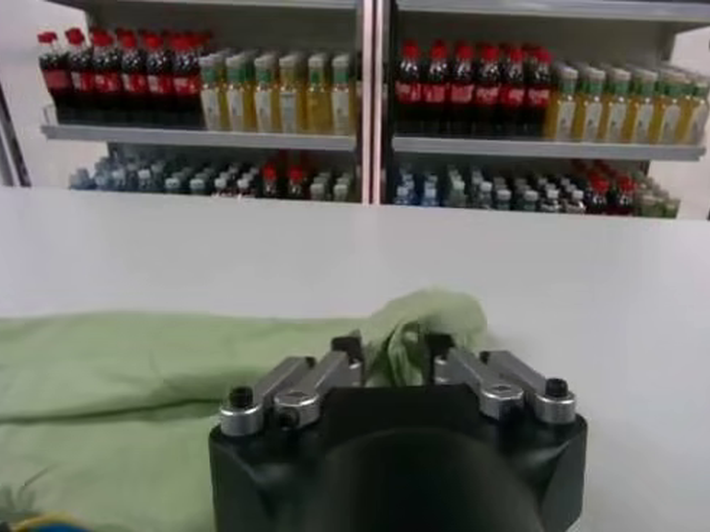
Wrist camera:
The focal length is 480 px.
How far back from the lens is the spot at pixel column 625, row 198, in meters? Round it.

1.32m

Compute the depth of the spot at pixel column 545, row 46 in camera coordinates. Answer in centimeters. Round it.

149cm

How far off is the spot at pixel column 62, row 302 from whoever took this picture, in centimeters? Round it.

39cm

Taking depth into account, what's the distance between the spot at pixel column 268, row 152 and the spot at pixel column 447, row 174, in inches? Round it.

24in

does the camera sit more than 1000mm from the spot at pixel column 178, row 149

yes

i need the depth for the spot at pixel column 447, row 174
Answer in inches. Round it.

58in

